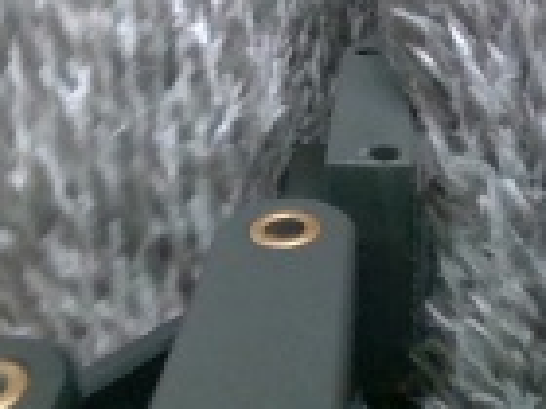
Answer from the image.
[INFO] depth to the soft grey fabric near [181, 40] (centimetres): 13
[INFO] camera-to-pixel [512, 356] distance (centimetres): 8
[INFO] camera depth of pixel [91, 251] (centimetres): 12
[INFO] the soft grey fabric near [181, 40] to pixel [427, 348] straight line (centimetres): 6
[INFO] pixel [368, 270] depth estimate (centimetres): 9
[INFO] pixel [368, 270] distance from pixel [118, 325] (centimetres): 5
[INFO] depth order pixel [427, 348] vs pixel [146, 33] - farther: pixel [146, 33]
